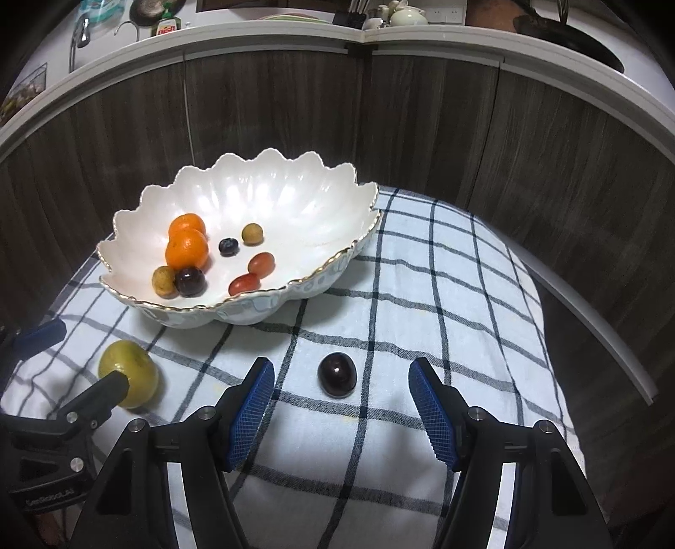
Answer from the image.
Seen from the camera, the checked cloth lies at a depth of 23 cm.
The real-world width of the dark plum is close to 2 cm.
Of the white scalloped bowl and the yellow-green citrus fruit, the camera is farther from the white scalloped bowl.
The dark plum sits 15 cm from the camera.
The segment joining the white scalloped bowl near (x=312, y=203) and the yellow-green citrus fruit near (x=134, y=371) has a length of 26 cm.
